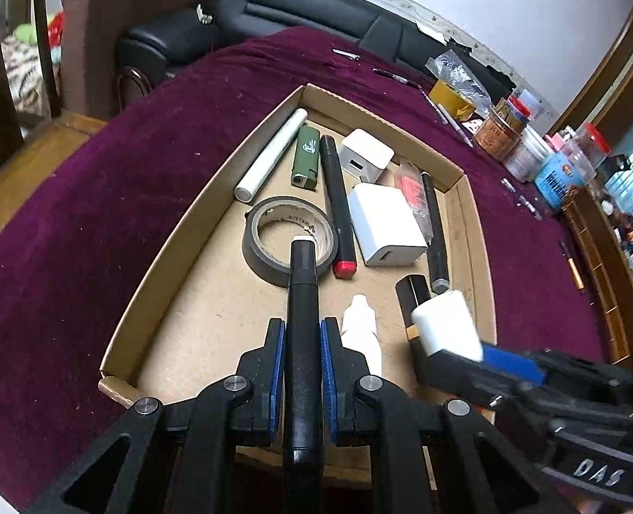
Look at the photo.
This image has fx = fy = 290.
(1) Find how much deeper the spot at pixel (230,222) is than the spot at pixel (379,392) in this image. (in inches) Digits only.
Solution: 4.1
(2) Which one is closer to the lens, the spot at pixel (497,412) or the spot at pixel (172,397), in this image?
Solution: spot at pixel (497,412)
(3) How far off is the spot at pixel (519,144) from whoever took this picture (inches)? Digits only.
Solution: 17.7
(4) What depth would a depth sensor at the camera report for the spot at pixel (96,380) (inches)? Digits only.
Solution: 3.9
(5) What's the range from the camera to the spot at pixel (354,260) (inches)? Digits only.
Solution: 7.1
